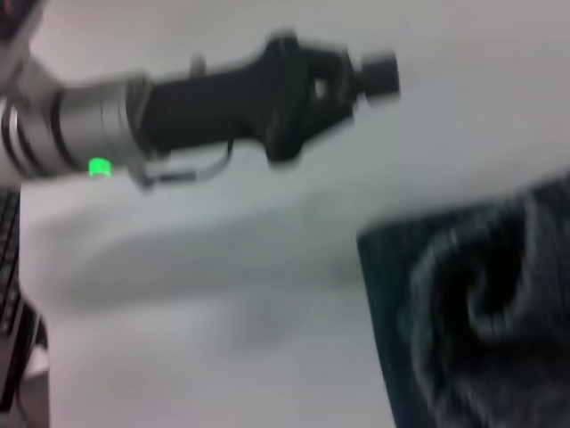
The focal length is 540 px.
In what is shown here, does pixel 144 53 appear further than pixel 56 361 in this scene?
Yes

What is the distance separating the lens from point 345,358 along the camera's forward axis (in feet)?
1.07

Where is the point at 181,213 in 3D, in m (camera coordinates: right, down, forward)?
(-0.085, -0.001, 0.416)

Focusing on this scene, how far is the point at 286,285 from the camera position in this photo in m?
0.36

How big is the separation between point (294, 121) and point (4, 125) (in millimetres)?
164

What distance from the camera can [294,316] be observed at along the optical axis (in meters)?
0.35

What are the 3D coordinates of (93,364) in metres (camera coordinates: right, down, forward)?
(-0.135, 0.101, 0.370)

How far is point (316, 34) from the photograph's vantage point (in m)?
0.48

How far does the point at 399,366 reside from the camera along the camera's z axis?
31.3 cm

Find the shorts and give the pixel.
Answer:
(472, 304)

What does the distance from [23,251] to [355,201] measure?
272 mm

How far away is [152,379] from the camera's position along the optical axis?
35.2 cm

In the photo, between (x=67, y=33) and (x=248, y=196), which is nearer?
(x=248, y=196)

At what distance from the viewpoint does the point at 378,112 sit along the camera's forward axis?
1.356 feet

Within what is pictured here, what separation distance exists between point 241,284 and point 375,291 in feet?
0.30

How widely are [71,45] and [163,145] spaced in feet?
1.11

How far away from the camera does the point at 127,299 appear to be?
38.9 cm
